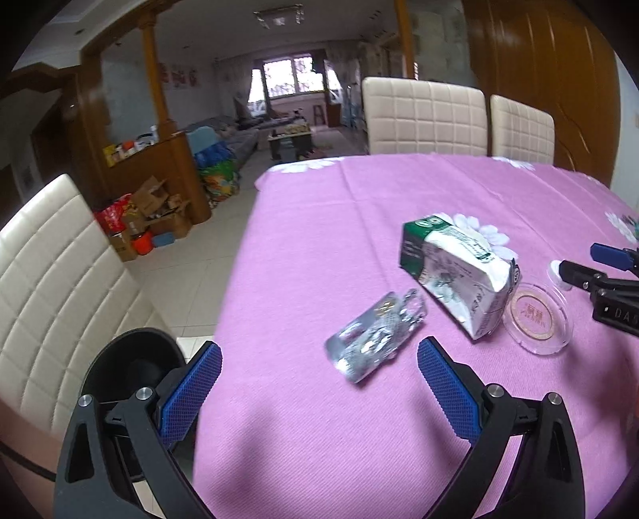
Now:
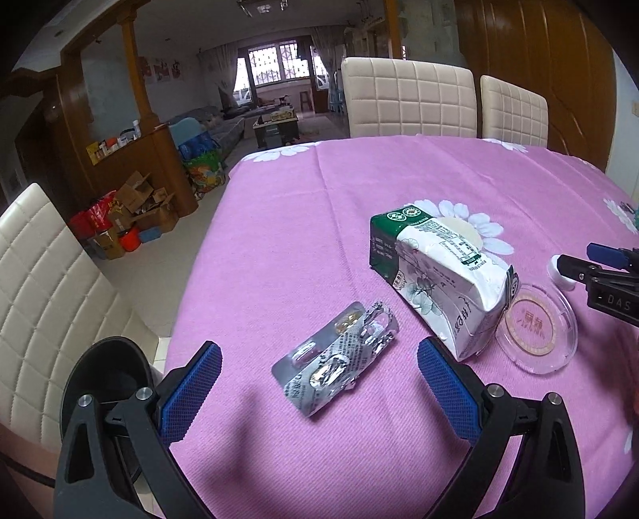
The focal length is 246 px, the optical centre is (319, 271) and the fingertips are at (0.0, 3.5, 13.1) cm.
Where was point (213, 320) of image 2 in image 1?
[261, 308]
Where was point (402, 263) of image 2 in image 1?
[427, 262]
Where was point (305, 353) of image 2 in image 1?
[352, 331]
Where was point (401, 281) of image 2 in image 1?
[426, 277]
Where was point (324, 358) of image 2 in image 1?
[373, 330]
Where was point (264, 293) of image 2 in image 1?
[309, 286]
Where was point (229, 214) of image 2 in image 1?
[265, 219]
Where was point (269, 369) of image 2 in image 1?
[320, 345]
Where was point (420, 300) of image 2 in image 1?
[443, 291]
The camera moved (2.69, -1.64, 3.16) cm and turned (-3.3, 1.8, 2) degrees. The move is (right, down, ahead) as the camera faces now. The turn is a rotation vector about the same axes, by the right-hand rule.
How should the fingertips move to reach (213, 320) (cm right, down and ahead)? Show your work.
Same point in image 1: (261, 308)
Lens distortion: too large to triangulate
Estimated depth ≈ 17.6 cm
Right of the camera ≈ -8.2 cm
Down from the camera ≈ 3.8 cm
From the fingertips = (right, down, depth) - fingertips = (-8.2, 3.8, 17.6) - (0.0, 3.5, 13.1) = (-8.2, 0.3, 4.5) cm
Between the fingers? no
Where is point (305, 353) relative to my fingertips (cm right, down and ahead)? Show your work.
Same point in image 1: (352, 331)
Lens distortion: small
Without the rotation = (352, 331) rotated by (3.3, -1.8, -2) degrees = (346, 315)
Shift in x = 346 - 305 = 41 px
Pixels from centre = 346 - 319 = 27 px
Depth = (focal length · move right - pixels from centre · move ahead) / shift = (246 · 2.69 - 27 · 3.16) / 41 = (661.74 - 85.32) / 41 = 576.42 / 41 = 14.1 cm
Right of the camera ≈ -0.9 cm
Down from the camera ≈ 4.9 cm
From the fingertips = (right, down, depth) - fingertips = (-0.9, 4.9, 14.1) - (0.0, 3.5, 13.1) = (-0.9, 1.4, 1.0) cm
Between the fingers? maybe
